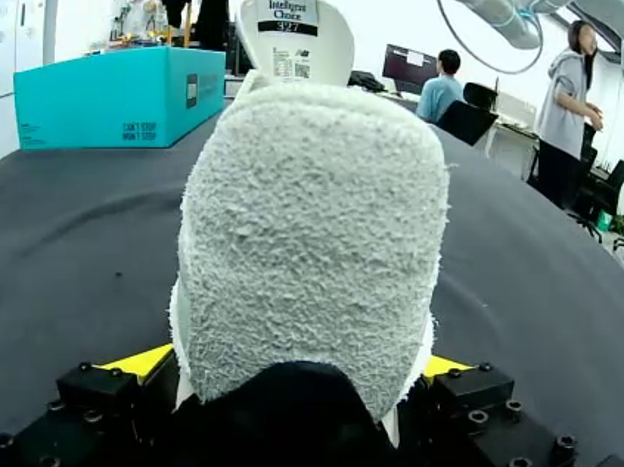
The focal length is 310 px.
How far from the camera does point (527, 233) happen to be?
0.31 m

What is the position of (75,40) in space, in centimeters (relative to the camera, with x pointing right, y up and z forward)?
(-243.6, 206.8, 209.2)

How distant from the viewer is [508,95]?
2907 mm

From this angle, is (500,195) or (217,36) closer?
(500,195)

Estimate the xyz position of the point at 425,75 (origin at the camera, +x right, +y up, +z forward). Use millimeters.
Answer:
(1161, 1564, 2688)

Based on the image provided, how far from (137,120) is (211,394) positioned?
1.303 ft

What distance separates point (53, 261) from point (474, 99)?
7.073 feet

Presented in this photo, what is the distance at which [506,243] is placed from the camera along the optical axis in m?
0.28

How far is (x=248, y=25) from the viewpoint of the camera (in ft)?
0.43

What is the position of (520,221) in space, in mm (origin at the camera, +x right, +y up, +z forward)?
(270, 15, 339)

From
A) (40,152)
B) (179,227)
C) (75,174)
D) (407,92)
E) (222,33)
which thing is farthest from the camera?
(407,92)

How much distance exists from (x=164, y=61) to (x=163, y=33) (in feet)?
9.91

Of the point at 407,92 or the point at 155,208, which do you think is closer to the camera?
the point at 155,208

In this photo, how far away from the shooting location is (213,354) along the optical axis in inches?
2.34

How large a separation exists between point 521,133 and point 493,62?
90.6 centimetres

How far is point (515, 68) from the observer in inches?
107.67

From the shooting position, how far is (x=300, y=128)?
51 millimetres

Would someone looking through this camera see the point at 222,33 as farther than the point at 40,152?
Yes

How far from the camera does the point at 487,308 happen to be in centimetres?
18.6

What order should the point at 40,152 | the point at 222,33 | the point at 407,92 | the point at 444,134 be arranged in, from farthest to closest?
the point at 407,92
the point at 222,33
the point at 444,134
the point at 40,152

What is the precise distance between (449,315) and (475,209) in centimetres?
21.7

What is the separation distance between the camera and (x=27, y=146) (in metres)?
0.33

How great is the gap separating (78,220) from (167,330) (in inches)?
5.78
